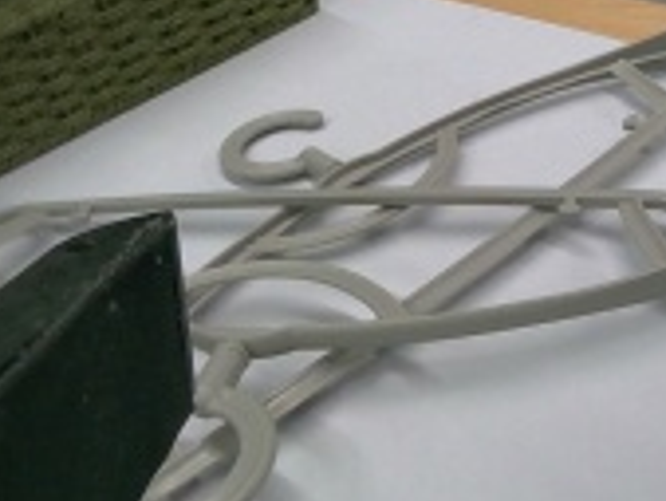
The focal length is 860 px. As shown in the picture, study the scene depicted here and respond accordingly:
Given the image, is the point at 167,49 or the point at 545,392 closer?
the point at 545,392

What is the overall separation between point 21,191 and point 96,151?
0.140 ft

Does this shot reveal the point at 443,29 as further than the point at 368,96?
Yes

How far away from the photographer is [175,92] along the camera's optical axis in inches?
21.11

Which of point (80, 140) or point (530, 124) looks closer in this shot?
point (530, 124)

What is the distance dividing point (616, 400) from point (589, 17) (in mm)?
342

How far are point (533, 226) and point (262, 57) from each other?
0.849 feet

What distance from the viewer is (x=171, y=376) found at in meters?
0.095

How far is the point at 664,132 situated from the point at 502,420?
181 millimetres

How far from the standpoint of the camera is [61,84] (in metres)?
0.497

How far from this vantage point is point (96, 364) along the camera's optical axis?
8.0cm

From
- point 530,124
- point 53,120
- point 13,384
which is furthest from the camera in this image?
point 53,120

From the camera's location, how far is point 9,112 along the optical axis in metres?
0.484

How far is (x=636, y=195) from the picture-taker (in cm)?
35.2

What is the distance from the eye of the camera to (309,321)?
353 mm

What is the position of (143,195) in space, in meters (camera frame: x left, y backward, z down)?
(0.092, -0.452, -0.028)

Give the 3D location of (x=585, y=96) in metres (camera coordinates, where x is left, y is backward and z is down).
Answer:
(-0.134, -0.438, -0.082)

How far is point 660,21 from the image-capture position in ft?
1.718

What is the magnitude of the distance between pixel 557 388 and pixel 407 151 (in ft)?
0.545

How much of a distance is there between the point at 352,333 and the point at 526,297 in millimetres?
70

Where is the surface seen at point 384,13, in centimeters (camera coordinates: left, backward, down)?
(-3.5, -57.1, -15.9)

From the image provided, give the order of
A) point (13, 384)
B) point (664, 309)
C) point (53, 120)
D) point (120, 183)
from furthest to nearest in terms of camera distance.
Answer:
point (53, 120) → point (120, 183) → point (664, 309) → point (13, 384)

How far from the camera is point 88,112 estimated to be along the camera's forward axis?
512 millimetres
